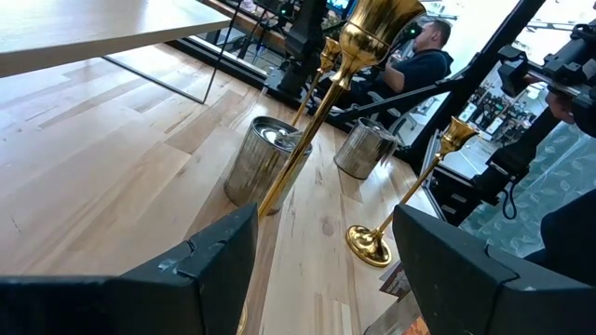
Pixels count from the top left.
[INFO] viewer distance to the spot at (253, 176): 33.7 centimetres.
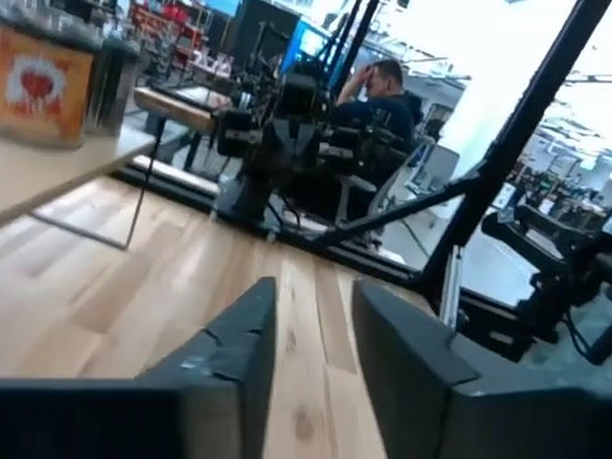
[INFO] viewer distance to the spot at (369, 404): 45.8 centimetres.
